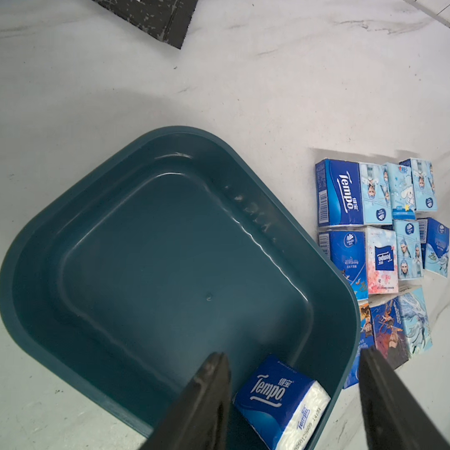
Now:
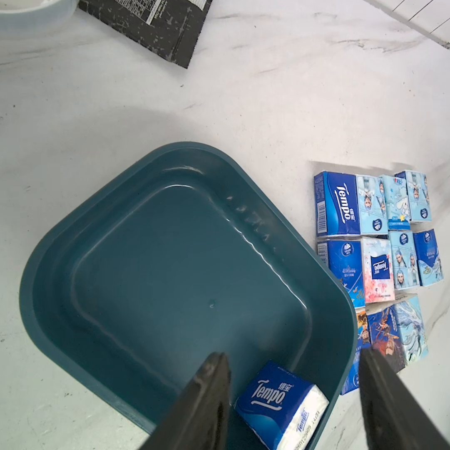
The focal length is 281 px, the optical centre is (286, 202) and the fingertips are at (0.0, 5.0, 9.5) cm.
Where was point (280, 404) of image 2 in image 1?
[279, 401]
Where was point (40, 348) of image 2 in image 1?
[22, 347]
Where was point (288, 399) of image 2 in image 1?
[288, 395]
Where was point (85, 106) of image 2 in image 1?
[71, 89]
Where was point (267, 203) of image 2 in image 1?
[267, 193]
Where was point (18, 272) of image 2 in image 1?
out of view
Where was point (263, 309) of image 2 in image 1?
[262, 303]
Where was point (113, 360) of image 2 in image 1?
[104, 356]
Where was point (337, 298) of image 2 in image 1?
[340, 291]
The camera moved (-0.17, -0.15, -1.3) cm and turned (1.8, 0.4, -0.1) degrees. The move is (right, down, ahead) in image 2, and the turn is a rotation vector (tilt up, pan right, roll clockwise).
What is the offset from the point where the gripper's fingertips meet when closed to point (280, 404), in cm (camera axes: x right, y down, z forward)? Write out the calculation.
Match in image 1: (279, 401)
Lens distortion: small
With the camera's turn undone = (279, 401) rotated by (-1.8, -0.4, 0.1) degrees = (276, 415)
Disparity in y = 415 - 404 = 11 px
Pixels from centre = 415 - 202 = 213 px
Depth = (focal length * move down - pixels from centre * move ahead) / disparity = (281 * (-0.15) - 213 * (-1.3)) / 11 = (-42.15 - (-276.9)) / 11 = 234.75 / 11 = 21.3 cm
Right of the camera ≈ -0.5 cm
Down from the camera ≈ 14.4 cm
Offset = (right, down, depth) - fingertips = (-0.5, 14.4, 21.3) - (0.0, 5.0, 9.5) = (-0.5, 9.4, 11.8) cm
Between the fingers? no
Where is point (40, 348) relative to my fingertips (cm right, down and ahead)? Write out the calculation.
Match in image 1: (22, 347)
Lens distortion: small
With the camera's turn undone = (22, 347) rotated by (-1.8, -0.4, 0.1) degrees = (13, 359)
Disparity in x = 13 - 40 = -27 px
Pixels from centre = 13 - 286 = -273 px
Depth = (focal length * move right - pixels from centre * move ahead) / disparity = (281 * (-0.17) - (-273) * (-1.3)) / (-27) = (-47.77 - 354.9) / (-27) = -402.67 / (-27) = 14.9 cm
Right of the camera ≈ -13.1 cm
Down from the camera ≈ 7.3 cm
Offset = (right, down, depth) - fingertips = (-13.1, 7.3, 14.9) - (0.0, 5.0, 9.5) = (-13.1, 2.3, 5.4) cm
Between the fingers? no
